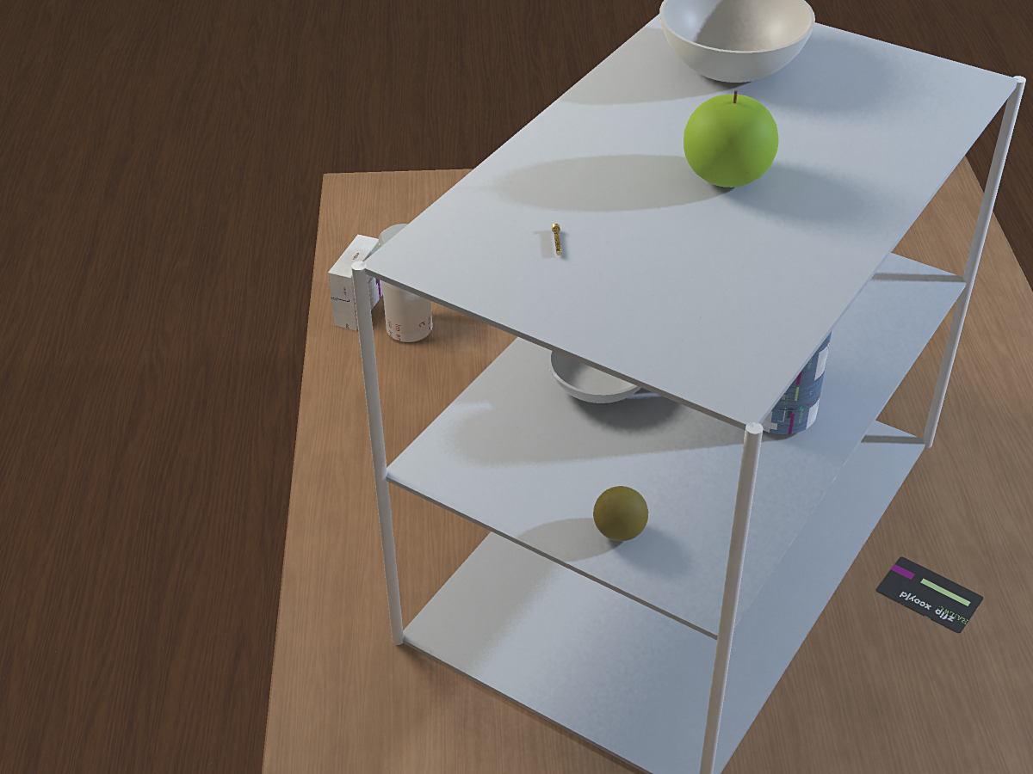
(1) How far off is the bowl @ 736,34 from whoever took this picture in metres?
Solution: Somewhere near 1.27 metres.
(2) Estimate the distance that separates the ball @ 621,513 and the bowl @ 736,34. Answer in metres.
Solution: About 0.45 metres, straight-line.
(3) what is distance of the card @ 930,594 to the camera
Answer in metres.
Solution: I'd say 1.36 metres.
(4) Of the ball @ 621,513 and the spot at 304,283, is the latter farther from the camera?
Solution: yes
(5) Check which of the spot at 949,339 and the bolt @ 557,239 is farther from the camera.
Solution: The spot at 949,339.
